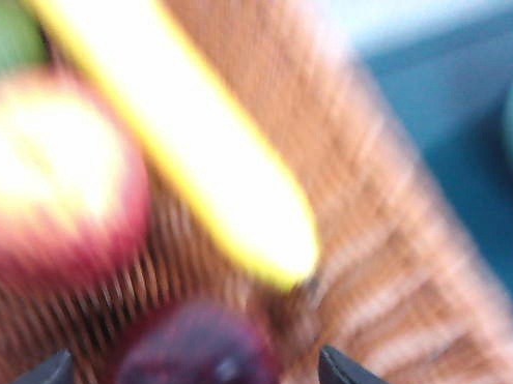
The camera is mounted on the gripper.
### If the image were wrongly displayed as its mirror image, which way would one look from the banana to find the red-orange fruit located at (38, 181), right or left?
Right.

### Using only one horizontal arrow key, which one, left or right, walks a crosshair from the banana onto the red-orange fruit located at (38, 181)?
Left.

